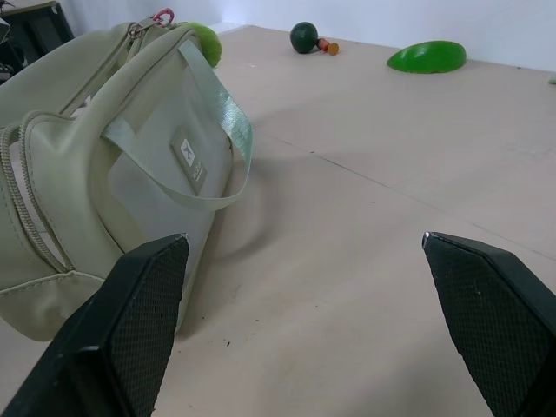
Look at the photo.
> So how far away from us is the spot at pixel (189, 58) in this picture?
It's about 262 mm away.
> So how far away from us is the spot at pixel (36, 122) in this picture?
It's about 158 mm away.
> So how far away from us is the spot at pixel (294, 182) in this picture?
It's about 348 mm away.
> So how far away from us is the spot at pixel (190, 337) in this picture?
It's about 227 mm away.
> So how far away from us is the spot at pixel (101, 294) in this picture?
It's about 65 mm away.
